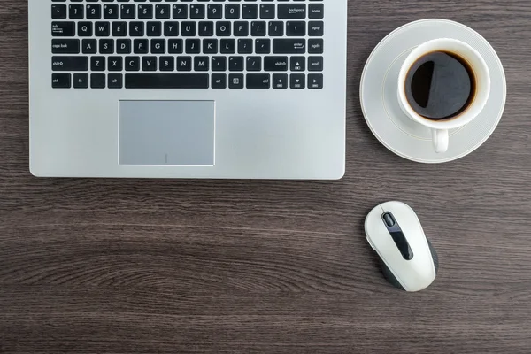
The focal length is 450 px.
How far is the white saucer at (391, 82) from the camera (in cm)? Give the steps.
Edges: (359, 90), (506, 90)
Real span: about 18.5 cm
Span in the image = 506 - 359 = 147 px
Depth = focal length * real span / span in the image = 450 * 18.5 / 147 = 56.6 cm
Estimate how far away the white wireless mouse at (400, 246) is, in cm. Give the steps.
Edges: (380, 203), (423, 289)
Real span: about 12.1 cm
Span in the image = sqrt((423 - 380)^2 + (289 - 203)^2) = 96 px
Depth = focal length * real span / span in the image = 450 * 12.1 / 96 = 56.7 cm
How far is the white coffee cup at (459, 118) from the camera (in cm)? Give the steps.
Edges: (474, 49), (412, 119)
Real span: about 10.7 cm
Span in the image = sqrt((474 - 412)^2 + (119 - 49)^2) = 94 px
Depth = focal length * real span / span in the image = 450 * 10.7 / 94 = 51.2 cm
